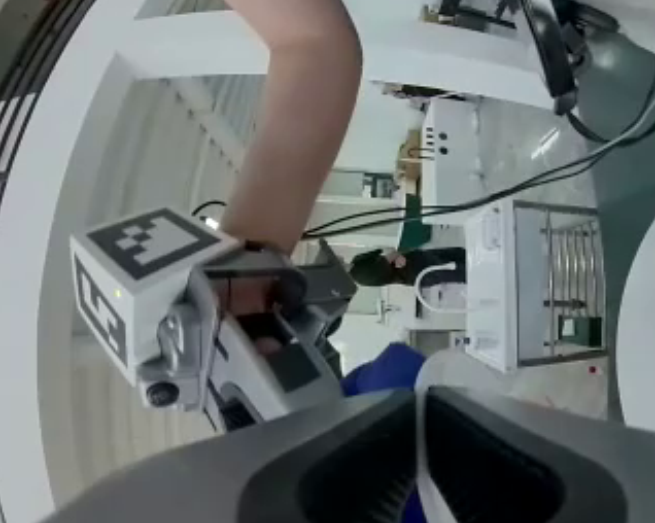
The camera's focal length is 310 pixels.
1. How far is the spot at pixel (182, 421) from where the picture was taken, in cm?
Roughly 271.3 cm.
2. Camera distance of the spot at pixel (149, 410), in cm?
The spot at pixel (149, 410) sits about 227.0 cm away.
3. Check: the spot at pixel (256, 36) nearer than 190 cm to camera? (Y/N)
Y.
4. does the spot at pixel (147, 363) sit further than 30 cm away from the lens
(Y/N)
N.
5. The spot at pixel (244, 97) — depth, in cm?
It's about 363.4 cm away.
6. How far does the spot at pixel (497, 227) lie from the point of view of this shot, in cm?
Looks like 108.9 cm.
